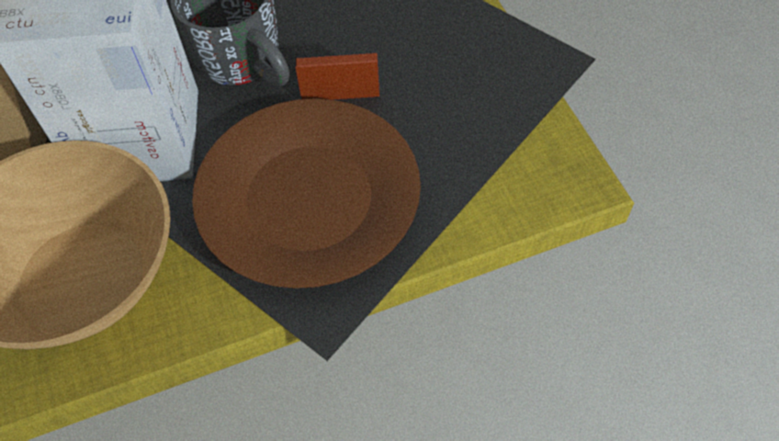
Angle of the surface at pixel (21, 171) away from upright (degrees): 24
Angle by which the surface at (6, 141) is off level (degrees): 90
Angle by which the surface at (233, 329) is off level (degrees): 0
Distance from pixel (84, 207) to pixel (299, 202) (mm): 142
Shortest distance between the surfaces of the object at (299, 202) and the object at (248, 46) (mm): 13
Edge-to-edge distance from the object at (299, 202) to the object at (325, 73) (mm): 12
